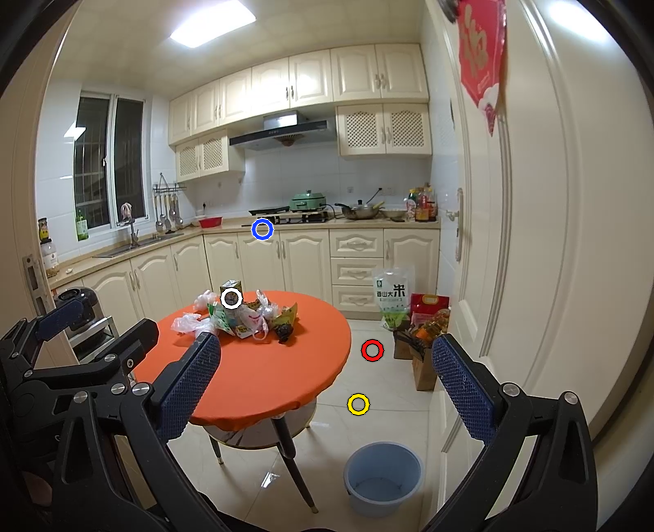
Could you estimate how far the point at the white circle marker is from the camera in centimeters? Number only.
59.4

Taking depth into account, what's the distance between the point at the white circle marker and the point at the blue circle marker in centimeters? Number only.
154.5

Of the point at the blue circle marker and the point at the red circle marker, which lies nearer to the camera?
point at the red circle marker

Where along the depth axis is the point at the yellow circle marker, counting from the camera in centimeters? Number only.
118.1

